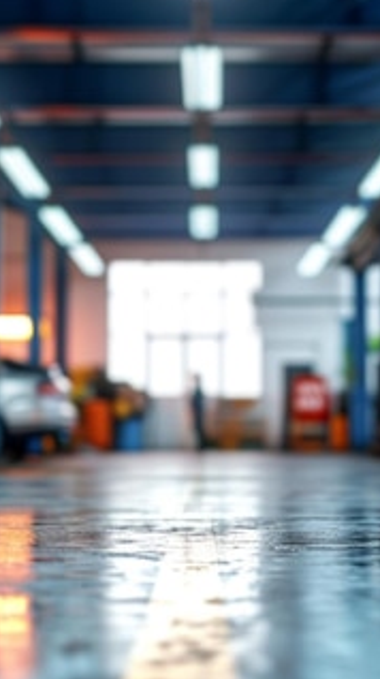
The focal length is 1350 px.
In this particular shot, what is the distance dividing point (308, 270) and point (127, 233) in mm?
4671

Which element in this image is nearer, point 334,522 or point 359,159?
point 334,522

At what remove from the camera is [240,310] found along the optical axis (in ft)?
109

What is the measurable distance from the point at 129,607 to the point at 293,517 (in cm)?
293

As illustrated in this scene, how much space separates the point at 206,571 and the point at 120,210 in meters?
21.6

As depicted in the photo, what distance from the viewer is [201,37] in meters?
13.4

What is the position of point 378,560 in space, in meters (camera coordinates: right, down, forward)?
(0.49, 0.57, 3.49)

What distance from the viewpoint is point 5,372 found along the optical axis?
18404 mm

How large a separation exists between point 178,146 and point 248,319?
14743mm

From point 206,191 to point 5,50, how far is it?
7.55m

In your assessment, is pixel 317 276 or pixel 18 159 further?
pixel 317 276

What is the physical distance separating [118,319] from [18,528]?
28.4 metres

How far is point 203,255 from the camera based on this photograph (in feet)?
106

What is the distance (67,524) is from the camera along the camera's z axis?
5149 mm

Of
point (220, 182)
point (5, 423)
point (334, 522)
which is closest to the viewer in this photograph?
point (334, 522)

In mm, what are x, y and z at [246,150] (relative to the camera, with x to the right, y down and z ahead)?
(794, -2646, 19052)

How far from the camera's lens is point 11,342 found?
29320 mm

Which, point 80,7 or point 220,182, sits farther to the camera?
point 220,182

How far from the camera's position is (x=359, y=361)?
2476 cm

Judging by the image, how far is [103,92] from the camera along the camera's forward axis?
16095 mm

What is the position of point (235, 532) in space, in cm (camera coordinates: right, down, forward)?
(16, 66, 463)

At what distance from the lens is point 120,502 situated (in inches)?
273

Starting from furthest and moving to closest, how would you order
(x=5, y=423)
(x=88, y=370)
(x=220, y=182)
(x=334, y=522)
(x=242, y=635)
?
(x=88, y=370), (x=220, y=182), (x=5, y=423), (x=334, y=522), (x=242, y=635)
